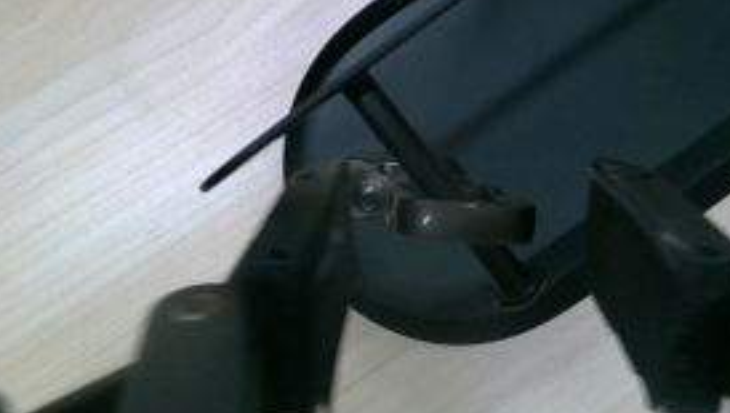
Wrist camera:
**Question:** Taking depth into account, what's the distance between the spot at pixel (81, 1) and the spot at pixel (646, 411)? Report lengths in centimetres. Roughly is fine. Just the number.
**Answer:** 32

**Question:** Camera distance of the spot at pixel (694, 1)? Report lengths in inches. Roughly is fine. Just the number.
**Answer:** 10

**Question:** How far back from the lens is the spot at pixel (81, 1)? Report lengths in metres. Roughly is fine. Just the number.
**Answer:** 0.25

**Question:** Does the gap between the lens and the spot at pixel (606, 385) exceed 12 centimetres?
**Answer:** yep

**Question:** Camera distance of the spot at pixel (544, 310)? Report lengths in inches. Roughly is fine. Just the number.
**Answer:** 10

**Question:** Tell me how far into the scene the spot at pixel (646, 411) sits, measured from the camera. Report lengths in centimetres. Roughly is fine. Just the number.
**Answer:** 28

